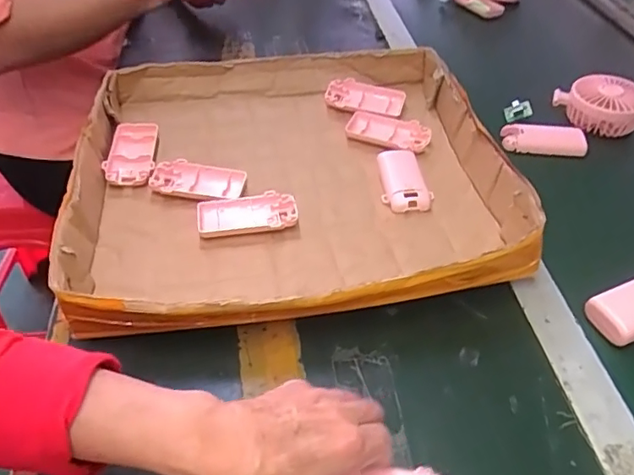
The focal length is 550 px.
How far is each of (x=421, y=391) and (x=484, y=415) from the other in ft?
0.158

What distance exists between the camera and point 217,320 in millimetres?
433

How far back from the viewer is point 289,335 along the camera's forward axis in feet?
1.468

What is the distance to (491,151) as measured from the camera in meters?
0.550

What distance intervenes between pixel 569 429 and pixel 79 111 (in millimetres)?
713

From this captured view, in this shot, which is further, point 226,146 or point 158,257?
point 226,146

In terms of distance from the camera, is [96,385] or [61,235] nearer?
[96,385]

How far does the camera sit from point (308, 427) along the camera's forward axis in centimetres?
30.7

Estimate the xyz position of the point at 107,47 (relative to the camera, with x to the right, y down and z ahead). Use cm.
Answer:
(-28.5, -25.9, 74.5)

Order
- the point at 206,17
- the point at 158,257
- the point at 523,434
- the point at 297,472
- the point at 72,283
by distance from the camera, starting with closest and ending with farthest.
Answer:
1. the point at 297,472
2. the point at 523,434
3. the point at 72,283
4. the point at 158,257
5. the point at 206,17

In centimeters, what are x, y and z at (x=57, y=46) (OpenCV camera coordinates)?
(-31.3, -23.2, 66.2)

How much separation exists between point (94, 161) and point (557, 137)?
505mm

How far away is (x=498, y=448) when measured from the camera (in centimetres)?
38.6

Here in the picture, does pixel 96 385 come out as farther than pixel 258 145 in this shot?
No

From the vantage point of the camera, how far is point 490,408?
0.407 m

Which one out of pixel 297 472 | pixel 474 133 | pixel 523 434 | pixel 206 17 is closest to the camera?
pixel 297 472

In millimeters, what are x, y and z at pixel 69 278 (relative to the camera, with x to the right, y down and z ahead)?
(-194, 32, 429)

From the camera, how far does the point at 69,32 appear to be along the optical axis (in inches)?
25.28

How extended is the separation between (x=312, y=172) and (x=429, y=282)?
0.220 metres

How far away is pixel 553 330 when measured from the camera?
454 mm

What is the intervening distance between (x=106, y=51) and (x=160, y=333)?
491mm

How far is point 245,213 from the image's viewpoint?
52.9cm

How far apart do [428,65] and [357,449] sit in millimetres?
493
